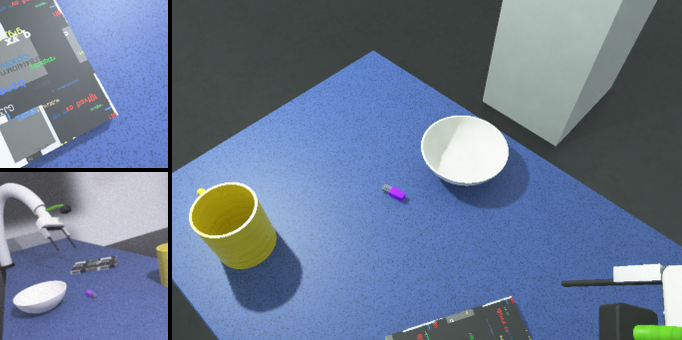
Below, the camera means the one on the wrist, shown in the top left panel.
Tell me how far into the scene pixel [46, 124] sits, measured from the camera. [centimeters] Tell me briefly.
The estimated depth of pixel [46, 124] from the camera is 22.8 centimeters.
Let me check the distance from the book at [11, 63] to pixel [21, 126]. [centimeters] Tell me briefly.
Going straight from the book at [11, 63] to pixel [21, 126] covers 5.9 centimeters.
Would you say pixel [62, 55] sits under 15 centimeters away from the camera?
No
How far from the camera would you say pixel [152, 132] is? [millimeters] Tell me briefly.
The range from the camera to pixel [152, 132] is 271 millimeters.
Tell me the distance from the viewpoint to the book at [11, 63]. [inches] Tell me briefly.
Relative to the camera, the book at [11, 63] sits at a depth of 9.2 inches.
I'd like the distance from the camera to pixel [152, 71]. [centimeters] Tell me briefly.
In camera coordinates, pixel [152, 71] has a depth of 29.2 centimeters.
